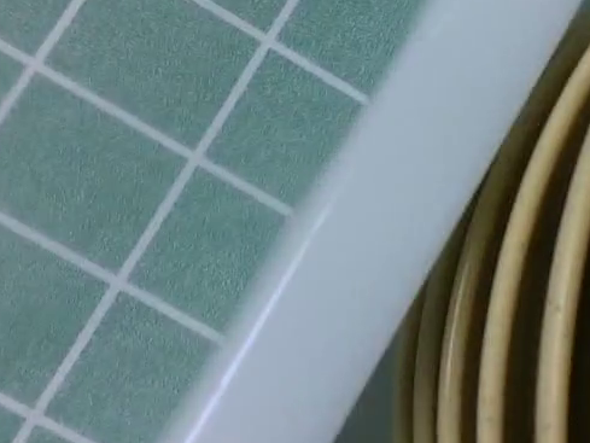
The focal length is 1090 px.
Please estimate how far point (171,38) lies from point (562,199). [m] 0.186 m
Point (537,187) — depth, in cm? 14.6 cm
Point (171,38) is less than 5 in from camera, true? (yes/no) No
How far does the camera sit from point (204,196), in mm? 307 mm
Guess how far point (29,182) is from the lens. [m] 0.302 m
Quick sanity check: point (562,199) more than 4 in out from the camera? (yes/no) Yes
